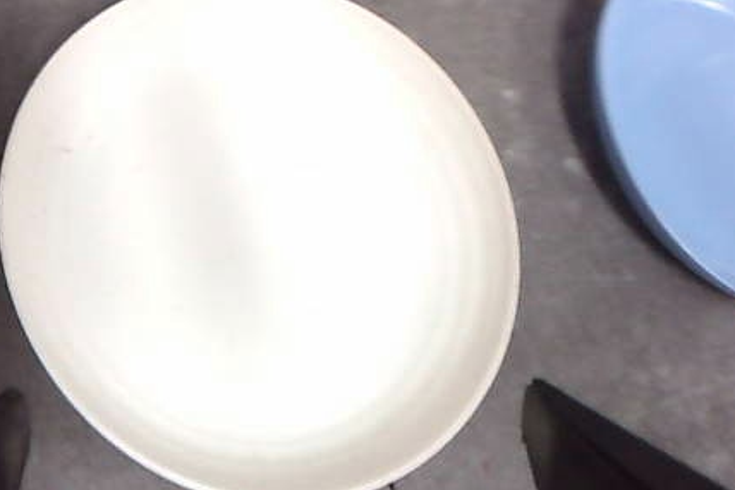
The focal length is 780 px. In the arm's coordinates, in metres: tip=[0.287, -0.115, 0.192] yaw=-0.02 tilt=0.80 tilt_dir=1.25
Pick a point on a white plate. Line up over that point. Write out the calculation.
White plate: pixel (256, 220)
Where the gripper would land: (141, 485)
Gap right in the image ≈ 0.039 m
Gap up in the image ≈ 0.102 m
Image right, in the arm's axes = (cos(yaw), sin(yaw)) = (cos(-0.02), sin(-0.02)) = (1.000, -0.020)
Image up, in the arm's axes = (-sin(yaw), cos(yaw)) = (0.020, 1.000)
Move = gap right × image right + gap up × image up = 0.039 × (1.000, -0.020) + 0.102 × (0.020, 1.000) = (0.041, 0.101) m
New position = tip + move = (0.287, -0.115) + (0.041, 0.101) = (0.328, -0.014) m
Distance to move = √(0.041² + 0.101²) = 0.109 m
Lined up already (within 0.02 m)? 0.109 ≥ 0.02, so no
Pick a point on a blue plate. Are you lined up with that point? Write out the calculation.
Blue plate: pixel (730, 116)
Where the gripper would land: (141, 485)
Gap right in the image ≈ 0.295 m
Gap up in the image ≈ 0.188 m
Image right, in the arm's axes = (cos(yaw), sin(yaw)) = (cos(-0.02), sin(-0.02)) = (1.000, -0.020)
Image up, in the arm's axes = (-sin(yaw), cos(yaw)) = (0.020, 1.000)
Move = gap right × image right + gap up × image up = 0.295 × (1.000, -0.020) + 0.188 × (0.020, 1.000) = (0.299, 0.182) m
New position = tip + move = (0.287, -0.115) + (0.299, 0.182) = (0.586, 0.067) m
Distance to move = √(0.299² + 0.182²) = 0.350 m
Lined up (within 0.02 m)? 0.350 ≥ 0.02, so no
